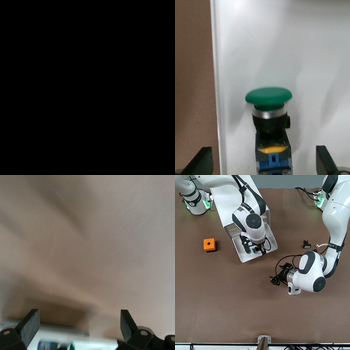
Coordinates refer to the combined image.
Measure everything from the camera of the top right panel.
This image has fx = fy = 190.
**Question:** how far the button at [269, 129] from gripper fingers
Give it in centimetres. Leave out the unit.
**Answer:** 4.8

